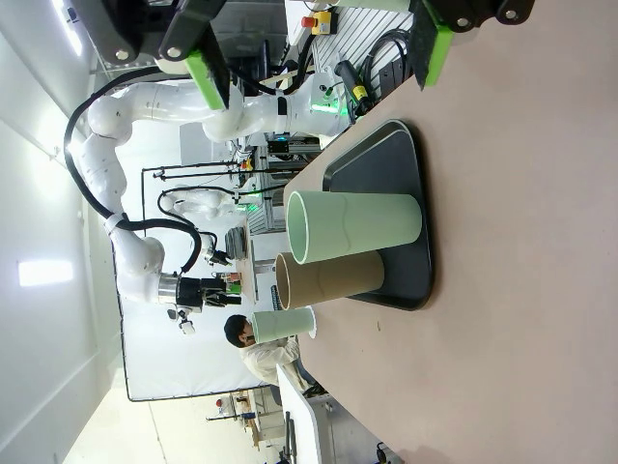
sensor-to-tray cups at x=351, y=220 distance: 39.6 cm.
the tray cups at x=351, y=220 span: 17.5 cm.
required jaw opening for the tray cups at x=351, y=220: 7.2 cm.
